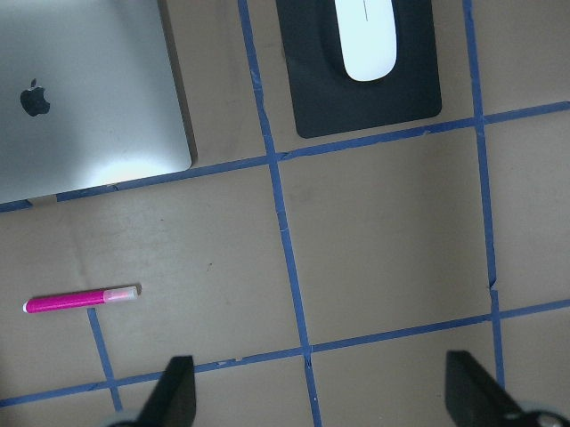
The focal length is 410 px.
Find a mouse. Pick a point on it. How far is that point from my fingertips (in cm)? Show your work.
Where the fingertips would meet: at (317, 362), depth ≈ 16.0 cm
Mouse: at (365, 21), depth ≈ 43.9 cm
Forward = object depth - fingertip depth = 43.9 - 16.0 = 27.9 cm
Right of the fingertips ≈ 7.2 cm
Down from the fingertips ≈ -26.1 cm
Total distance = √(forward² + right² + down²) = √(27.9² + 7.2² + (-26.1)²) = 38.9 cm
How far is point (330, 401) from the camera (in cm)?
52.9
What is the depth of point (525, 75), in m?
0.462
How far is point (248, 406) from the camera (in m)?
0.528
